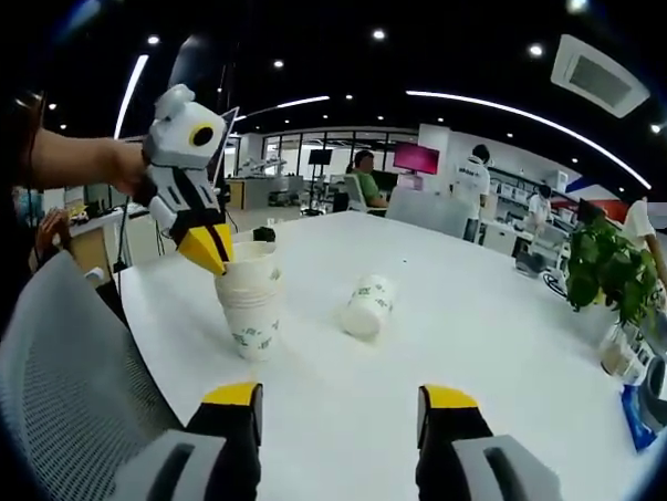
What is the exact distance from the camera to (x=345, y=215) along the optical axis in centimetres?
123.2

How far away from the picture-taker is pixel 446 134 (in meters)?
4.088

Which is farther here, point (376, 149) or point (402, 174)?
point (376, 149)

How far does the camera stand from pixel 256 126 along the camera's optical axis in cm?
544.8

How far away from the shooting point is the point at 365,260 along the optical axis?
61.5 centimetres

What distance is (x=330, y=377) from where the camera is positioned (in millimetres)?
240

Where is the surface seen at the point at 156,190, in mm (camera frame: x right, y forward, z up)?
(-162, 165, 60)

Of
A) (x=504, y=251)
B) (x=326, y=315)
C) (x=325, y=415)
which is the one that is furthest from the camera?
(x=504, y=251)

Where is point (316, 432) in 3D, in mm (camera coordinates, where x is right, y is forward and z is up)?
(-16, 168, -168)

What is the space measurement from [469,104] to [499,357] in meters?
4.591

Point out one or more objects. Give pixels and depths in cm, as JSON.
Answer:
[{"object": "white table", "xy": [482, 355], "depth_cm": 28.0}]

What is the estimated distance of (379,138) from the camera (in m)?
5.076

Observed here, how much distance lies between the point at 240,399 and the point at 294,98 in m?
5.209

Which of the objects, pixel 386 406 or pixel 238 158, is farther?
pixel 238 158

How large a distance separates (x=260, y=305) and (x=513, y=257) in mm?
2973

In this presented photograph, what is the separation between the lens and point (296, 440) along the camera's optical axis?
157 mm

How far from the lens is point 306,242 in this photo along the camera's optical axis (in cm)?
71.0

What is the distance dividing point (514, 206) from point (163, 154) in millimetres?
5187
